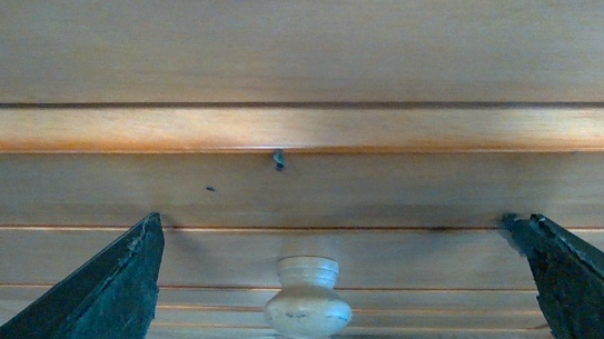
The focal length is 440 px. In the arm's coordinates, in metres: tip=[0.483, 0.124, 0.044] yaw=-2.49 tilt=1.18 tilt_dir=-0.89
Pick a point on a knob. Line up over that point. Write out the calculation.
Knob: pixel (308, 307)
Where the gripper would land: (334, 223)
Error right in the image ≈ -0.007 m
Error up in the image ≈ -0.012 m
Image right, in the arm's axes = (cos(yaw), sin(yaw)) = (cos(-2.49), sin(-2.49)) = (-0.795, -0.606)
Image up, in the arm's axes = (-sin(yaw), cos(yaw)) = (0.606, -0.795)
Move = error right × image right + error up × image up = -0.007 × (-0.795, -0.606) + (-0.012) × (0.606, -0.795) = (-0.002, 0.014) m
Target = tip + move = (0.483, 0.124) + (-0.002, 0.014) = (0.481, 0.138) m
Distance to move = √((-0.002)² + 0.014²) = 0.014 m
Already lined up (within 0.02 m)? 0.014 < 0.02, so yes
